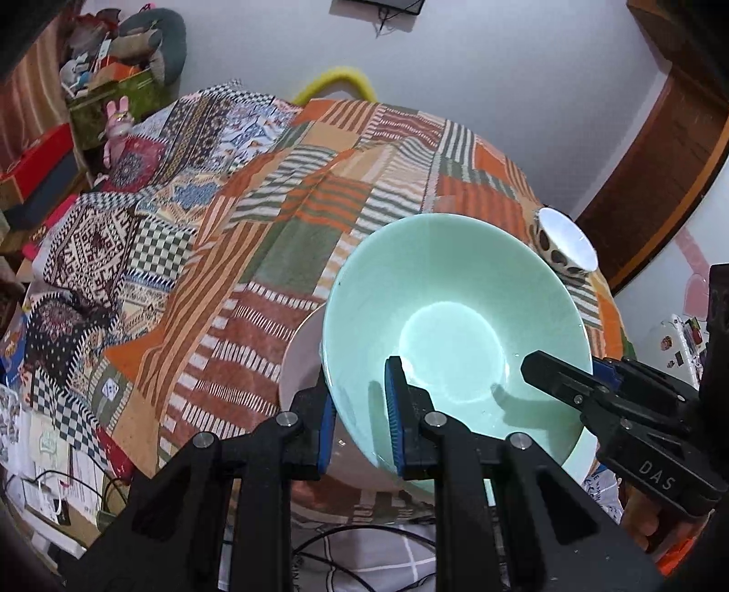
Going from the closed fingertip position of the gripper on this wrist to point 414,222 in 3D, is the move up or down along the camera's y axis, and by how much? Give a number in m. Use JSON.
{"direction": "up", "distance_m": 0.072}

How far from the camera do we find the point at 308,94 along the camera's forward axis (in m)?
1.189

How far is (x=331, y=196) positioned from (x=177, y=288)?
0.824ft

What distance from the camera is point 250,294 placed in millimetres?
267

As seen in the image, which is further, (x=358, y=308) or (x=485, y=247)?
(x=485, y=247)

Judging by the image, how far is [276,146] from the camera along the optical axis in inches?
22.77

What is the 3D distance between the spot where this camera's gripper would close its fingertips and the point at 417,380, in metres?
0.034

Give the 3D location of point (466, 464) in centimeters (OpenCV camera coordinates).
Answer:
(2.5, 4.3, 5.7)

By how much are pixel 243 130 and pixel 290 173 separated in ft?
1.156

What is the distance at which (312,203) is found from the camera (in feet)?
1.165

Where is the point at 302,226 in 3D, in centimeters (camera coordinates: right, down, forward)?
(-7.7, -8.3, 33.1)

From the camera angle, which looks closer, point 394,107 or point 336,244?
point 336,244

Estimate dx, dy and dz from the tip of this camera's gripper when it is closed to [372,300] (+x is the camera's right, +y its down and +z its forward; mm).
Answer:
(4, -32, 4)

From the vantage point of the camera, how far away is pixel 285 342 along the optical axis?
0.250m

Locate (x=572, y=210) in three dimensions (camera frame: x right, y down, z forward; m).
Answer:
(1.877, -0.761, 1.954)

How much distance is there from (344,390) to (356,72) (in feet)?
5.115

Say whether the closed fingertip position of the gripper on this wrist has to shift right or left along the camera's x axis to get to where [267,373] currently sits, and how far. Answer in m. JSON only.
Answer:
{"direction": "left", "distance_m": 0.085}

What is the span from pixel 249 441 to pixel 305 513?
0.532 ft

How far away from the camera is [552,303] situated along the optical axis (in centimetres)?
14.5

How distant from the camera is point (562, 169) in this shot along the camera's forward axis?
1.607m

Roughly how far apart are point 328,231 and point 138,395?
12.77 inches

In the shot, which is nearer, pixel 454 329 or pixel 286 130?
pixel 454 329

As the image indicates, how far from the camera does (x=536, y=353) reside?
0.124 meters

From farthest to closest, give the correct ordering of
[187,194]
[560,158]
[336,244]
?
[560,158]
[187,194]
[336,244]

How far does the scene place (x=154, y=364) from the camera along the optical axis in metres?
0.263

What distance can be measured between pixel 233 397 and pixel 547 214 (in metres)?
0.542

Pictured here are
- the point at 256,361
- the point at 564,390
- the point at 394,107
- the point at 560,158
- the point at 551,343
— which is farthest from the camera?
the point at 560,158
